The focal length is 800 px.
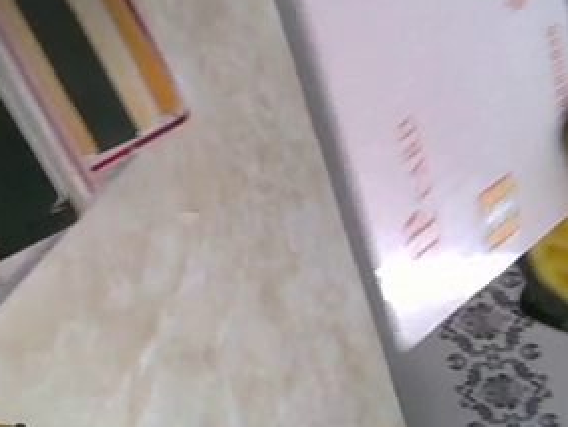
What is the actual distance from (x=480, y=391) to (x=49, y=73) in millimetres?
528

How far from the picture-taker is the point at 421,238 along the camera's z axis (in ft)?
0.410

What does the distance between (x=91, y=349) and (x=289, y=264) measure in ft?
0.692

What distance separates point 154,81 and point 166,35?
0.207 meters

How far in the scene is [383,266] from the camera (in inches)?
4.76

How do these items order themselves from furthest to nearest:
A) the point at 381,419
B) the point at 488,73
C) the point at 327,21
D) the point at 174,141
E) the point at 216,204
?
the point at 381,419
the point at 216,204
the point at 174,141
the point at 488,73
the point at 327,21

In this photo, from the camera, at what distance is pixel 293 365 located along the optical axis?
464 millimetres

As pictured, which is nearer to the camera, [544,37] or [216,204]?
[544,37]

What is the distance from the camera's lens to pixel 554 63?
0.139 m

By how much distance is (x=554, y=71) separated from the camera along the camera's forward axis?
139mm

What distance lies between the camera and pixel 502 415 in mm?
644

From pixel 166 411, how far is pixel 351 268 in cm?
28.8

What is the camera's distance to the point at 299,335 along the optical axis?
0.480m

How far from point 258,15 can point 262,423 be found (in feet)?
0.898

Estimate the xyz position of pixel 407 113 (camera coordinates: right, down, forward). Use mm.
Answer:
(18, -15, 118)

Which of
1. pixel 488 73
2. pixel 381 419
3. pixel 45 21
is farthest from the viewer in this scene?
pixel 381 419

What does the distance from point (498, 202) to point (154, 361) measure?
22.4 cm

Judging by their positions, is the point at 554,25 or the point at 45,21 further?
the point at 45,21

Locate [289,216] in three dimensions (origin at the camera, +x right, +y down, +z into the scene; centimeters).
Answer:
(0.2, 0.2, 50.8)

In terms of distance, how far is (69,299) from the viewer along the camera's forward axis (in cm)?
28.9

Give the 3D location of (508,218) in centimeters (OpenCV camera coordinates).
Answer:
(3.8, 0.1, 13.9)

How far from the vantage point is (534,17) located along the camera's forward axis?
0.132 m

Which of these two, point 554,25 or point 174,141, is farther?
point 174,141
